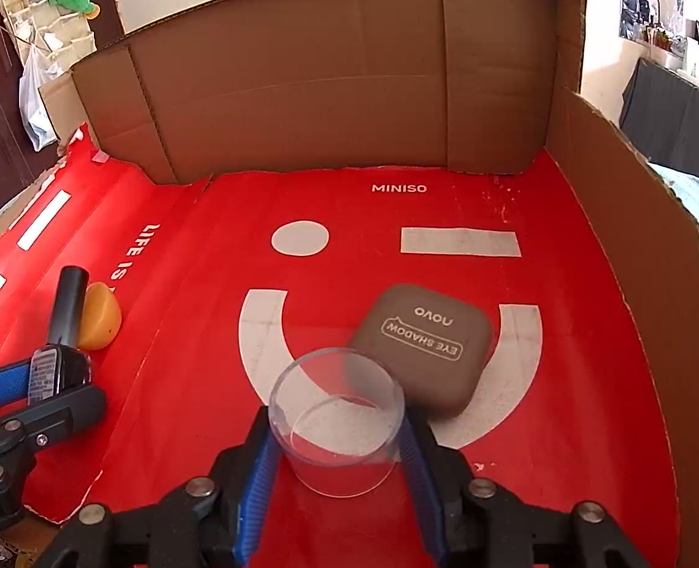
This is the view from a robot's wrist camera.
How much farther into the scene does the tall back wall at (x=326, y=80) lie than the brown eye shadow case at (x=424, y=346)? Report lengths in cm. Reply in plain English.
Just about 8.4cm.
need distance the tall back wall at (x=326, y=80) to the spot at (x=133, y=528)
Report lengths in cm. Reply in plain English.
I get 23.9cm.
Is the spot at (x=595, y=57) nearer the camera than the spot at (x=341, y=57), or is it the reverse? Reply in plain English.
The closer one is the spot at (x=341, y=57).
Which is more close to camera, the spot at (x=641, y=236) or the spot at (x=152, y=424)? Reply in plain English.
That would be the spot at (x=641, y=236).
